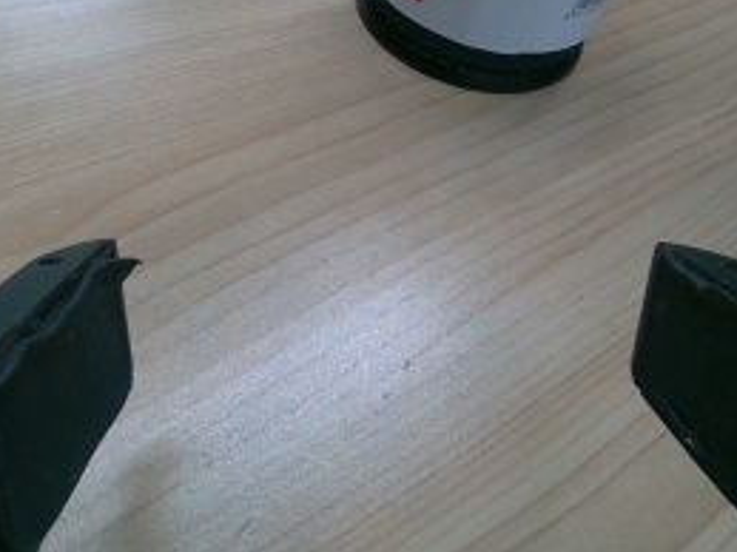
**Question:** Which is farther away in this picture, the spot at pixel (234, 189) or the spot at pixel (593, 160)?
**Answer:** spot at pixel (593, 160)

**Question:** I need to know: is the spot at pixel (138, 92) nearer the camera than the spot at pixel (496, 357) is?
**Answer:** no

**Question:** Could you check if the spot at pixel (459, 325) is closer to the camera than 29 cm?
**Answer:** yes

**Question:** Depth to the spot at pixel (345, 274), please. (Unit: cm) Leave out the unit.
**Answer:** 15

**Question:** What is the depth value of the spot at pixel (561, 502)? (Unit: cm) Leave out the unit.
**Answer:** 13

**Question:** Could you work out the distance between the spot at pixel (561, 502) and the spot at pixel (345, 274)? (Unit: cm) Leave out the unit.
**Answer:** 7

